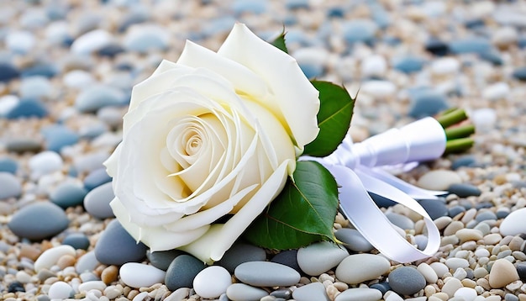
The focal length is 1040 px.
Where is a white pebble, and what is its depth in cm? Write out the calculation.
Location: (140, 275)
Opposite edges: (119, 272), (164, 277)
Apparent size = sqrt((164 - 119)^2 + (277 - 272)^2) = 45 px
Physical size ≈ 1.8 cm
Distance from the camera = focal length * physical size / apparent size = 1040 * 1.8 / 45 = 41.6 cm
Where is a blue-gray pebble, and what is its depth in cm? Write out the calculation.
Location: (39, 221)
Opposite edges: (7, 225), (66, 217)
Apparent size = sqrt((66 - 7)^2 + (225 - 217)^2) = 60 px
Physical size ≈ 2.8 cm
Distance from the camera = focal length * physical size / apparent size = 1040 * 2.8 / 60 = 48.5 cm
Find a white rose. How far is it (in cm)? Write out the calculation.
Location: (210, 145)
Opposite edges: (138, 239), (281, 50)
Apparent size = sqrt((281 - 138)^2 + (239 - 50)^2) = 237 px
Physical size ≈ 9.1 cm
Distance from the camera = focal length * physical size / apparent size = 1040 * 9.1 / 237 = 39.9 cm
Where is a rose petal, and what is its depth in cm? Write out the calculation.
Location: (278, 80)
Opposite edges: (234, 26), (318, 130)
Apparent size = sqrt((318 - 234)^2 + (130 - 26)^2) = 134 px
Physical size ≈ 5.2 cm
Distance from the camera = focal length * physical size / apparent size = 1040 * 5.2 / 134 = 40.4 cm
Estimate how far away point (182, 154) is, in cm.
40.1
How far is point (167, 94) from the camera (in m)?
0.391
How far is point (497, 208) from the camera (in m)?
0.458
